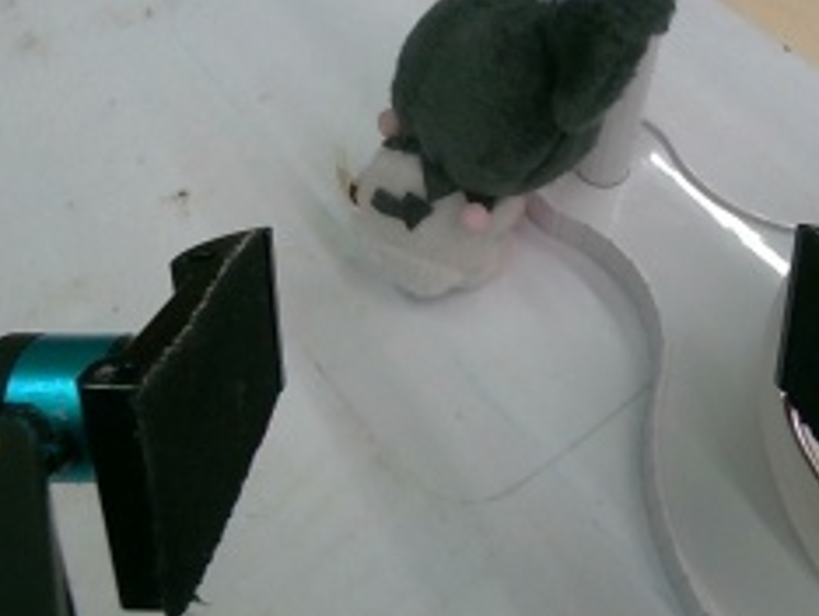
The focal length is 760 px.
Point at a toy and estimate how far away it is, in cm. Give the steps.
Pixel: (516, 64)
Endpoints: (408, 39), (586, 150)
Span in the image = sqrt((586 - 408)^2 + (150 - 39)^2) = 210 px
Physical span: about 5.9 cm
Depth = focal length * physical span / span in the image = 760 * 5.9 / 210 = 21.4 cm
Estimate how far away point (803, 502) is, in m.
0.169
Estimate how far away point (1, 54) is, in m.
0.342
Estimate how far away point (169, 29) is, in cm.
34.8
